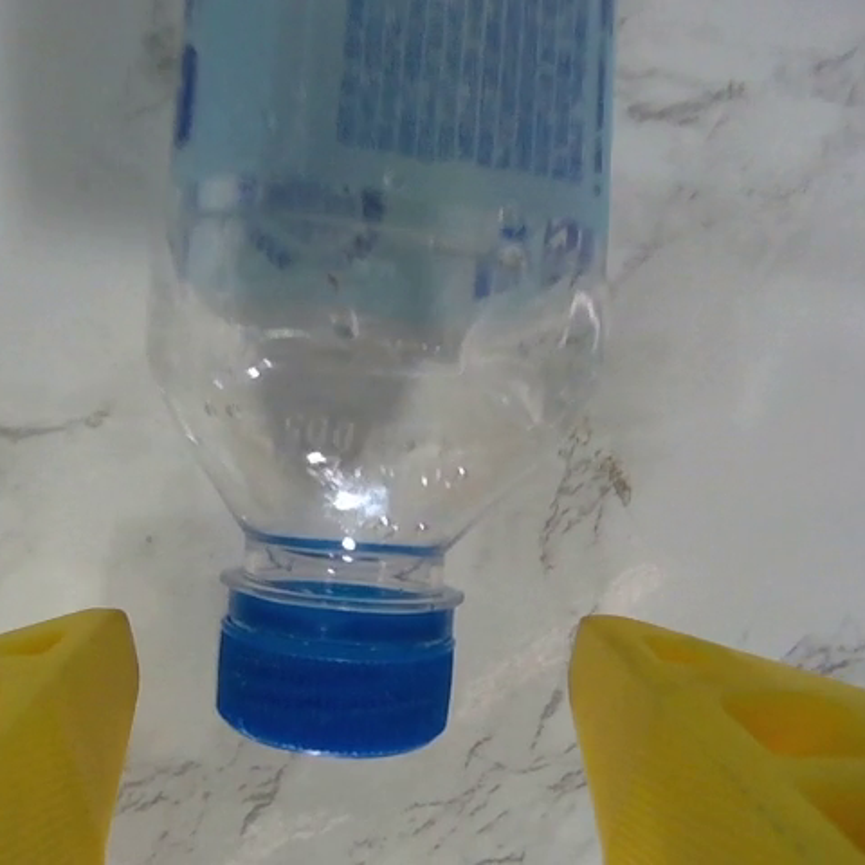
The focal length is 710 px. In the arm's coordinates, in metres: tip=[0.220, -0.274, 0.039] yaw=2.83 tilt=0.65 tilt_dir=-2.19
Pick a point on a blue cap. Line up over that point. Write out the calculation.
Blue cap: pixel (316, 680)
Going straight down, the gripper lands at: (354, 649)
Error right in the image ~ -0.007 m
Error up in the image ~ -0.001 m
Image right, in the arm's axes = (cos(yaw), sin(yaw)) = (cos(2.83), sin(2.83)) = (-0.952, 0.307)
Image up, in the arm's axes = (-sin(yaw), cos(yaw)) = (-0.307, -0.952)
Move = error right * image right + error up * image up = -0.007 * (-0.952, 0.307) + (-0.001) * (-0.307, -0.952) = (0.007, -0.001) m
New position = tip + move = (0.220, -0.274) + (0.007, -0.001) = (0.227, -0.275) m
Length of the move = sqrt(0.007**2 + (-0.001)**2) = 0.007 m
Lined up before moving (within 0.02 m)? 0.007 < 0.02, so yes
